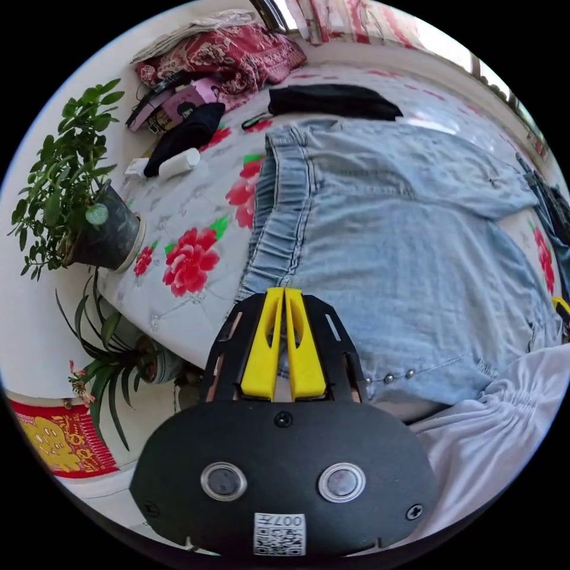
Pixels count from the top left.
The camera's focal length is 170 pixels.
When the spot at (399, 180) and the spot at (332, 350) are compared by camera distance, the farther is the spot at (399, 180).
When the spot at (155, 357) and the spot at (199, 209) are compared by camera distance, the farther is the spot at (155, 357).
When the spot at (169, 209) and the spot at (328, 231) are compared by camera distance, the farther is the spot at (169, 209).
The spot at (256, 165) lies at roughly 24.4 centimetres from the camera.
The 3D distance between the spot at (155, 357) and the spot at (256, 165) comes to 74.5 centimetres.
Taking depth into account, the spot at (199, 209) and the spot at (332, 350) are 30.2 centimetres apart.
distance from the spot at (169, 209) to the spot at (399, 180) is roughly 41.2 centimetres
